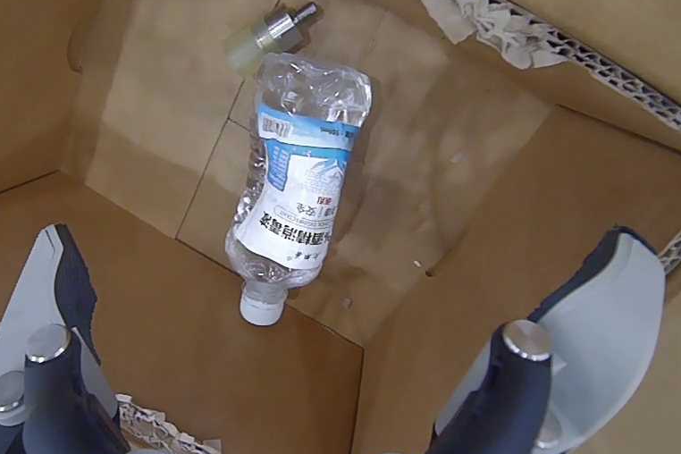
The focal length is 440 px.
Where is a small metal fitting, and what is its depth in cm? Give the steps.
Position in the image: (269, 37)
Edge pixels: (229, 62), (317, 5)
Apparent size = √((317 - 229)² + (62 - 5)²) = 105 px
Real size ≈ 6.6 cm
Distance from the camera = focal length · real size / apparent size = 440 · 6.6 / 105 = 27.7 cm
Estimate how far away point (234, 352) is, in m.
0.27
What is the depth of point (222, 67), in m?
0.30
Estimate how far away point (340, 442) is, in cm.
24.9
